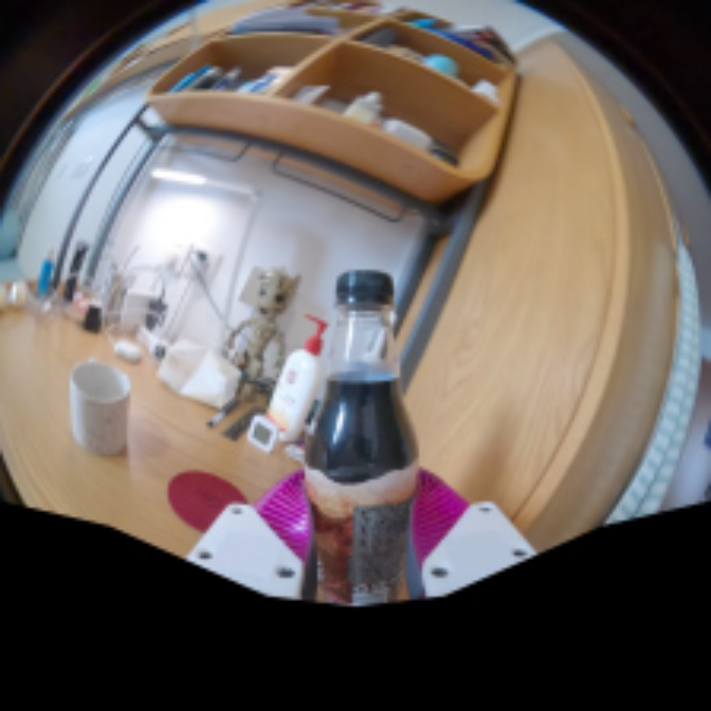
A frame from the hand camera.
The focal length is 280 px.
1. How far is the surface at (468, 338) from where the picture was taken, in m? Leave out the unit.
0.37
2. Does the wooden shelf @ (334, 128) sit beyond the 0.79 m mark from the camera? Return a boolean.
False
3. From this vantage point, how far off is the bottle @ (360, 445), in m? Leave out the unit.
0.10
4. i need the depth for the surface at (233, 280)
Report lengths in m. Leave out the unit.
0.54
